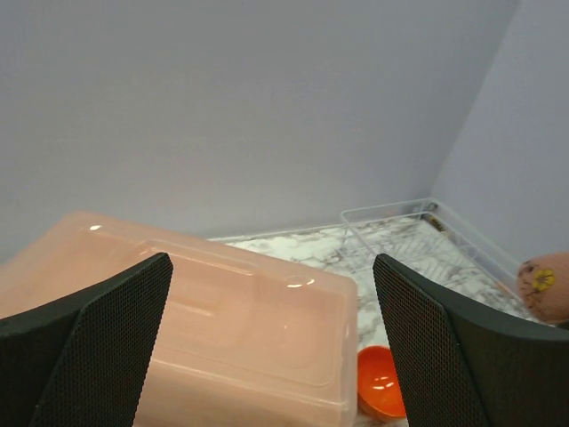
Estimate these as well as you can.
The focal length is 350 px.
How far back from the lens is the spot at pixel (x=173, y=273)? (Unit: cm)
Approximately 41.0 cm
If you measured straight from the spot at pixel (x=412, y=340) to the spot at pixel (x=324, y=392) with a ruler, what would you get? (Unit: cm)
Approximately 24.8 cm
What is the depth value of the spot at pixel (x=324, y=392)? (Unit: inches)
Approximately 12.6 in
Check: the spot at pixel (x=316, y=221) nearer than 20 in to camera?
No
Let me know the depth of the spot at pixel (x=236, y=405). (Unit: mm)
Approximately 321 mm
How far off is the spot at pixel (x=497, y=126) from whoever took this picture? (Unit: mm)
Approximately 820 mm
